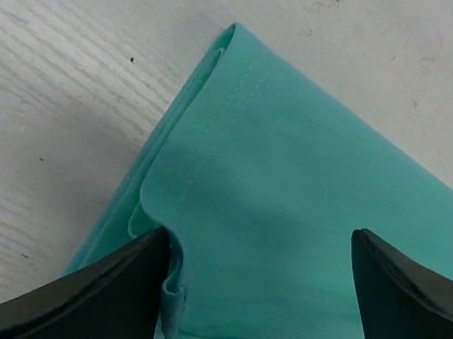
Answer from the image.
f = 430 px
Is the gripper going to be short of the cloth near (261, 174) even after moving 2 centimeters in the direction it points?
yes

